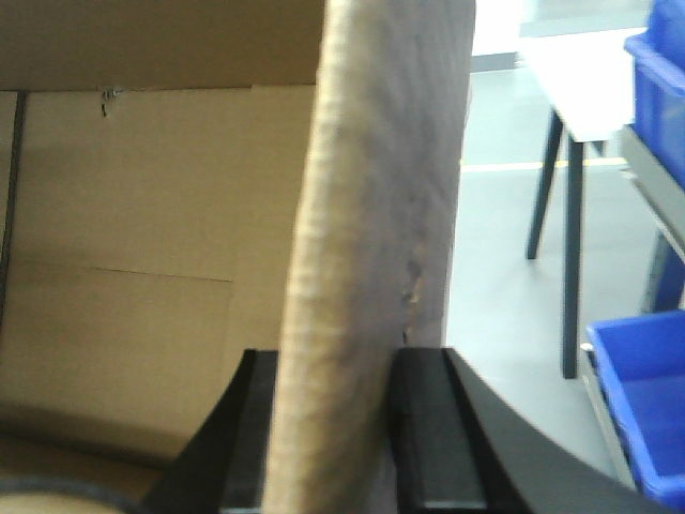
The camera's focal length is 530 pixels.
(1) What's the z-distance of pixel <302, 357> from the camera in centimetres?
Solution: 6.5 cm.
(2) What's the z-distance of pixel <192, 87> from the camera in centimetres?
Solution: 36.4 cm.
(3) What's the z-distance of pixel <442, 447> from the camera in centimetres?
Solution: 7.8 cm.
